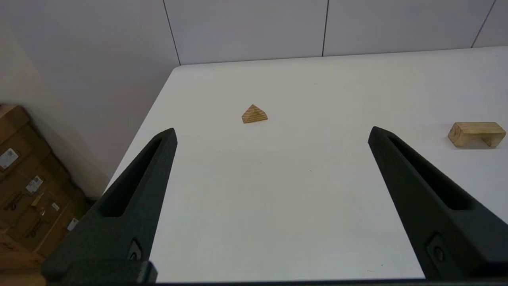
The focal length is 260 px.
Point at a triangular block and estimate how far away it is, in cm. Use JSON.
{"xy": [254, 114], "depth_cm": 49.4}
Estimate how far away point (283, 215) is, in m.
0.338
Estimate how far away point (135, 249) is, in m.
0.074
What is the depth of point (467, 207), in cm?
7.4
